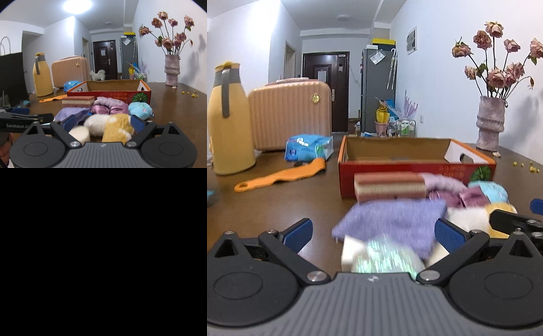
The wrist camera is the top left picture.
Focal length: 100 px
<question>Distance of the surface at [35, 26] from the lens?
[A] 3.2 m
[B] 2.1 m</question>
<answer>[B] 2.1 m</answer>
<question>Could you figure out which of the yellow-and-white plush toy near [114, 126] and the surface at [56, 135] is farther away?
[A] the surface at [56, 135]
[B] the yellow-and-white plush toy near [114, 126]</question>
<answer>[B] the yellow-and-white plush toy near [114, 126]</answer>
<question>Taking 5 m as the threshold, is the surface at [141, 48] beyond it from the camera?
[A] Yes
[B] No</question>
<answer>[B] No</answer>
